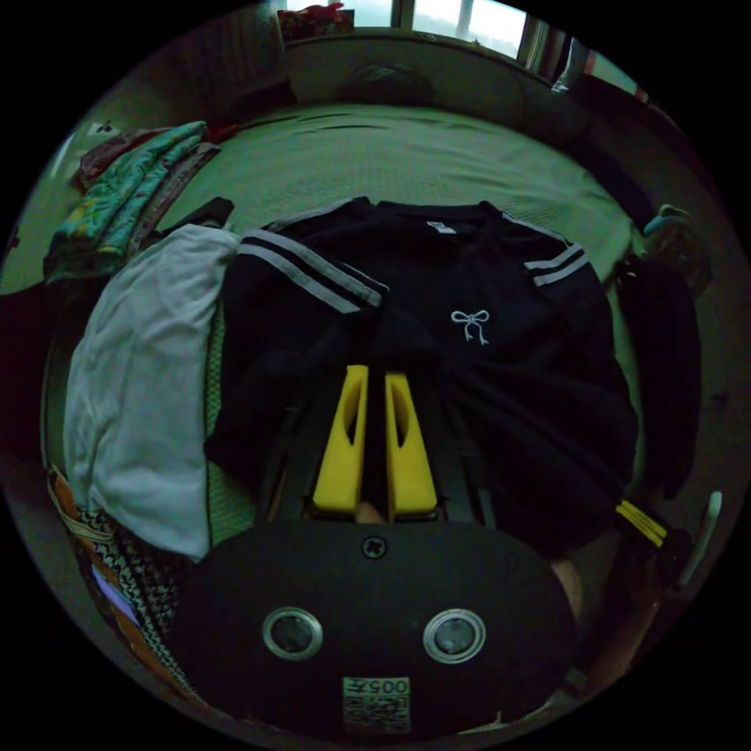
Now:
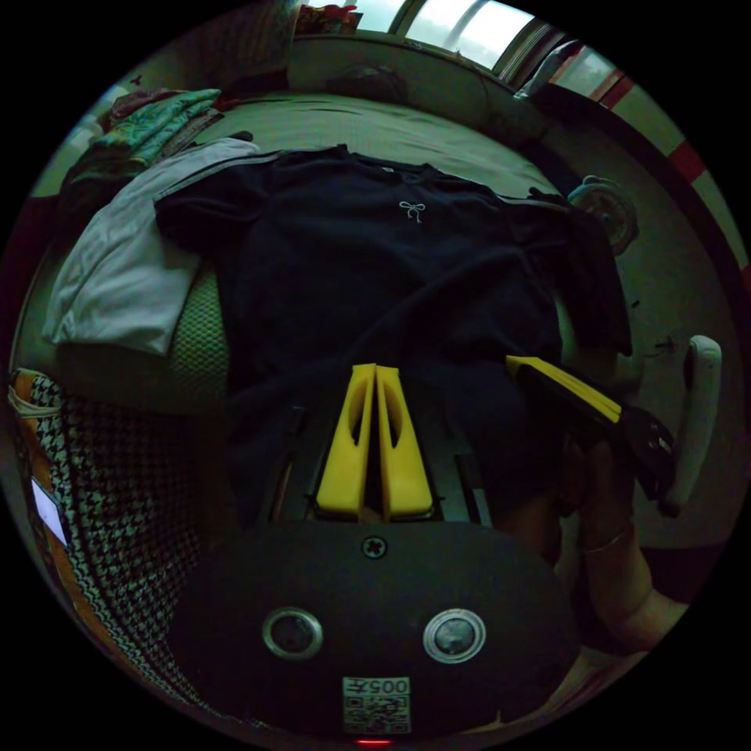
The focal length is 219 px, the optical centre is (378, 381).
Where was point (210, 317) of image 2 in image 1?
hidden
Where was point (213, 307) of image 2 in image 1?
hidden
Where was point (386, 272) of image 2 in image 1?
hidden
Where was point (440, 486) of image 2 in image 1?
on the gripper
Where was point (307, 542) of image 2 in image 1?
on the gripper
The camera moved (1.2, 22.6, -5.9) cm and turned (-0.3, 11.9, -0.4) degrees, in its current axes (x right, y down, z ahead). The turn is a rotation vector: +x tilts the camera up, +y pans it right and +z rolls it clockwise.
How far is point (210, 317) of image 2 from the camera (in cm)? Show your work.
Match in image 1: hidden, so can't triangulate
Estimated depth ≈ 18.1 cm
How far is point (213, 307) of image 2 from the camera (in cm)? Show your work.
Match in image 1: hidden, so can't triangulate
Estimated depth ≈ 18.3 cm
